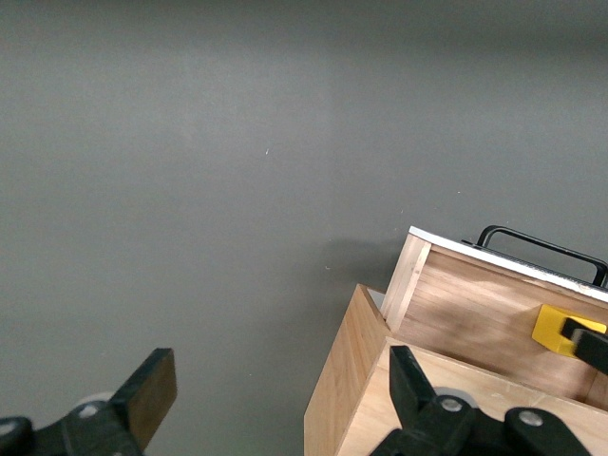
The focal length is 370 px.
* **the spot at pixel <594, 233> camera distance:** 23.4 in
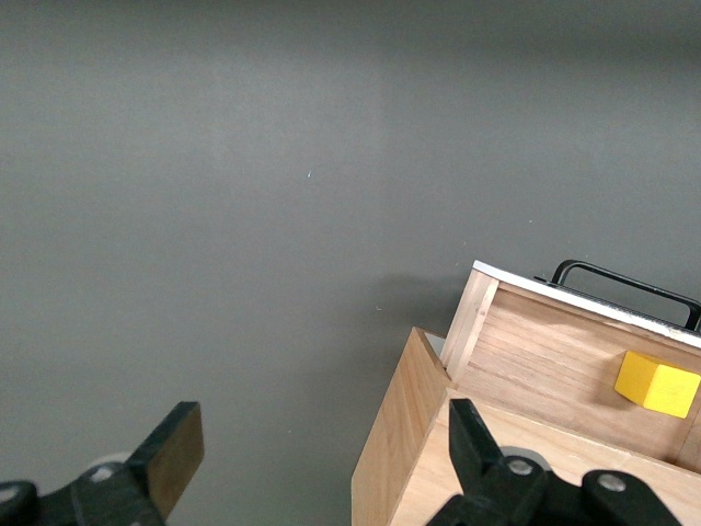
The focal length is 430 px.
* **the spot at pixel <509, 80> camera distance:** 21.4 in
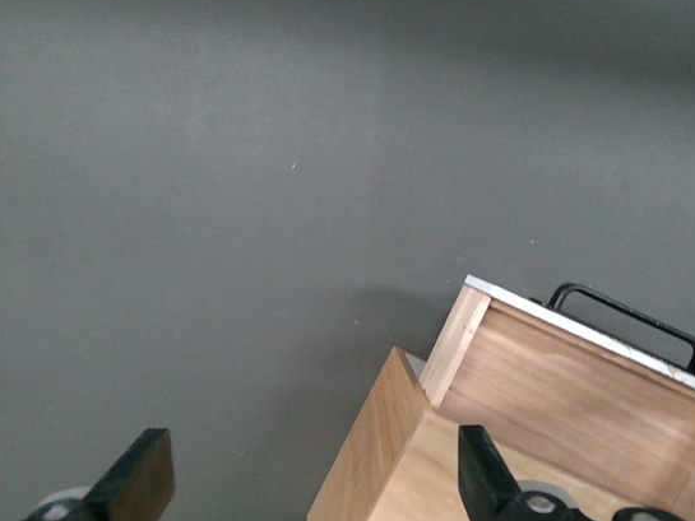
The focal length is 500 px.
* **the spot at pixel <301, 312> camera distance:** 24.2 in
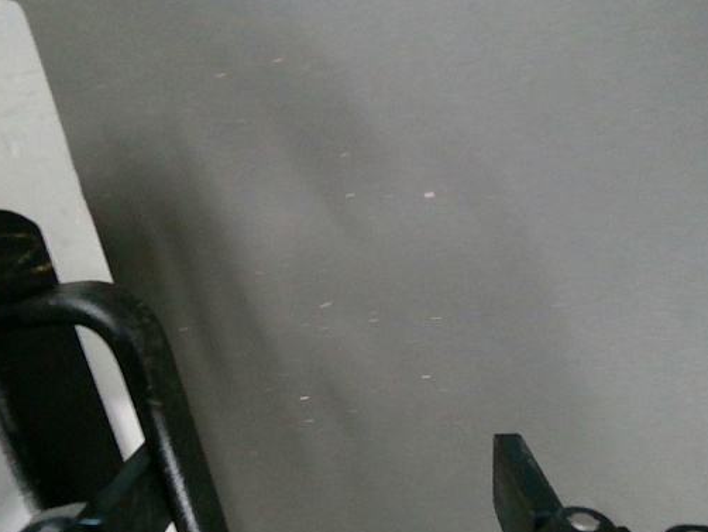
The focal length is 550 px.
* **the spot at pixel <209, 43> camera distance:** 10.3 in
